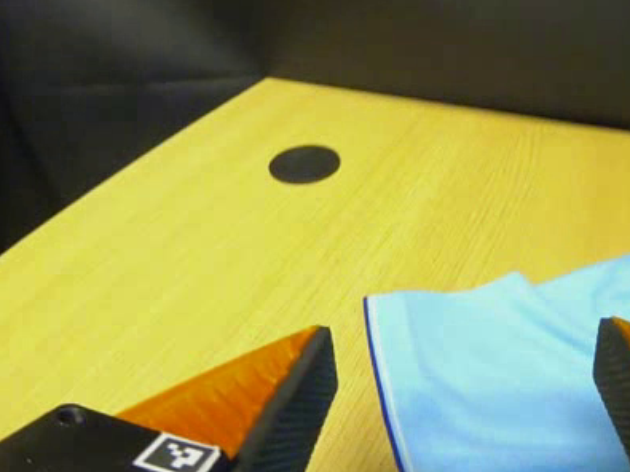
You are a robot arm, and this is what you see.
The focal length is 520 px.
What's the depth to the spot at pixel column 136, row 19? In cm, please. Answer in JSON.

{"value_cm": 45.1}

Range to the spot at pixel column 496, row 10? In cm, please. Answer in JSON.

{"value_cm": 30.9}

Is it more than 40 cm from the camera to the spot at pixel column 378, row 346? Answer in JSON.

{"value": false}

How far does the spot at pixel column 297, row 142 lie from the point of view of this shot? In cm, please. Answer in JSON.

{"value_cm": 37.5}

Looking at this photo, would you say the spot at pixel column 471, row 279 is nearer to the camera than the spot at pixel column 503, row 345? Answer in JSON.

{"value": false}

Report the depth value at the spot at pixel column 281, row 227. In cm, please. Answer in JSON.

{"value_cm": 30.3}

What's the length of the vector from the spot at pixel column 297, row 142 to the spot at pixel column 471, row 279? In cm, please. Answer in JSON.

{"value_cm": 18.7}

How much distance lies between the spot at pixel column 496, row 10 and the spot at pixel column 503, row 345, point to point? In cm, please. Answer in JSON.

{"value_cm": 26.1}

